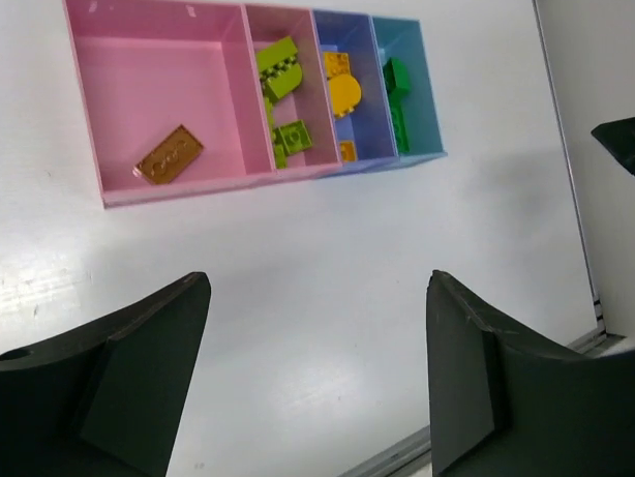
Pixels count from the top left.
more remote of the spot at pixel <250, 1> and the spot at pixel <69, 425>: The spot at pixel <250, 1>
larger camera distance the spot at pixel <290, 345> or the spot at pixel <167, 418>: The spot at pixel <290, 345>
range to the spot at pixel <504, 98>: 65.4 cm
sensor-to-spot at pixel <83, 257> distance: 36.7 cm
